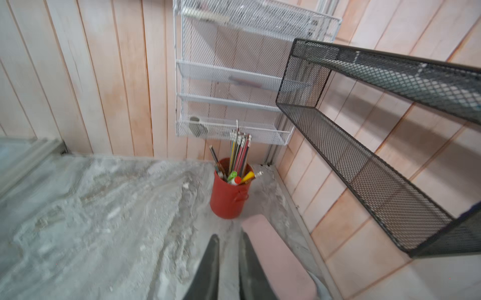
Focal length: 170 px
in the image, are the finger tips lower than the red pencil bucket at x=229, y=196 Yes.
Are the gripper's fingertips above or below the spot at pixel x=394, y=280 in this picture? In the picture, the gripper's fingertips are above the spot at pixel x=394, y=280.
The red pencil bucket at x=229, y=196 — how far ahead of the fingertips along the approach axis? Around 23.5 centimetres forward.
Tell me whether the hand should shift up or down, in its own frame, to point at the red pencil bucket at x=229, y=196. Go down.
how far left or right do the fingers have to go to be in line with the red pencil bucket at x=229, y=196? About 0.6 centimetres to the left, I think.
